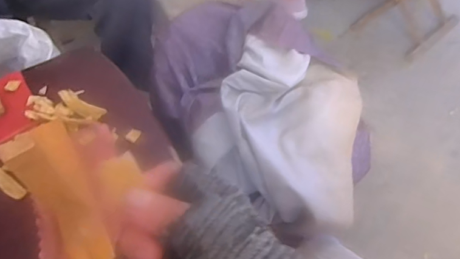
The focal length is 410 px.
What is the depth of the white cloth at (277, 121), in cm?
78.1
